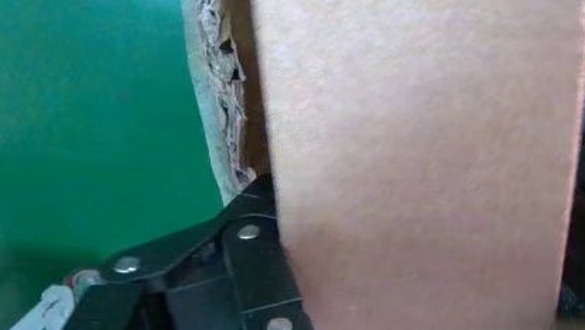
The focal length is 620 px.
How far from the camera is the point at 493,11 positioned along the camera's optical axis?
0.096 m

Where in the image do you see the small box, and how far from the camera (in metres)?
(421, 102), 0.105 metres

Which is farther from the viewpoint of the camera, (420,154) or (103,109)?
(103,109)

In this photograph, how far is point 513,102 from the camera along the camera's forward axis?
0.102 m

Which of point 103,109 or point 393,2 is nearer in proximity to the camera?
point 393,2

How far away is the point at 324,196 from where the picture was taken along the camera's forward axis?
4.58 inches

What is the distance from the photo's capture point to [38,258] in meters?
1.260

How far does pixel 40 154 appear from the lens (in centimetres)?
108.3

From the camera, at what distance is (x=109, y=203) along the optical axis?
110.2cm

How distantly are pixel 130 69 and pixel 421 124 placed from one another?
2.797 ft

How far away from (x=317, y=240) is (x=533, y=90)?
5.0 cm

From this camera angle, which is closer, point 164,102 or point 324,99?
point 324,99

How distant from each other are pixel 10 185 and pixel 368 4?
116.9 cm

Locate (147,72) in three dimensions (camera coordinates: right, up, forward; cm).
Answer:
(-20.0, 13.2, 90.3)

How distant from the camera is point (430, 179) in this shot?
111mm

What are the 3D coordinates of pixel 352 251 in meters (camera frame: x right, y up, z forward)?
(0.012, -0.017, 0.120)

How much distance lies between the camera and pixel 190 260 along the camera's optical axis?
0.126 meters
